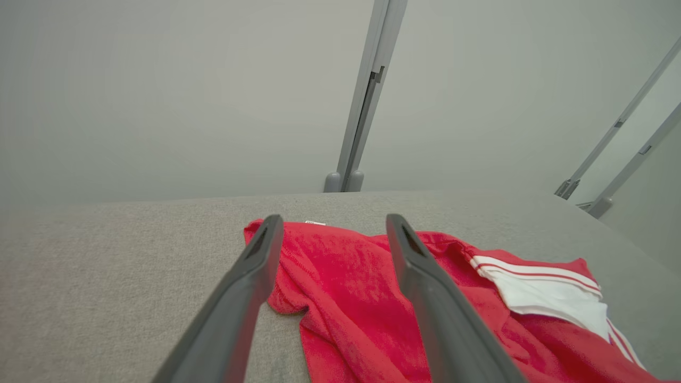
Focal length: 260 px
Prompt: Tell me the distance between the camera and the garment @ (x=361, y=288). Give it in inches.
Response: 8.5 in.

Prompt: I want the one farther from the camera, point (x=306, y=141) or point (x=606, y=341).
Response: Point (x=306, y=141).

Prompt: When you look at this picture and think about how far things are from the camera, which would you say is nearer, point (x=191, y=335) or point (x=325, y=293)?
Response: Point (x=191, y=335).

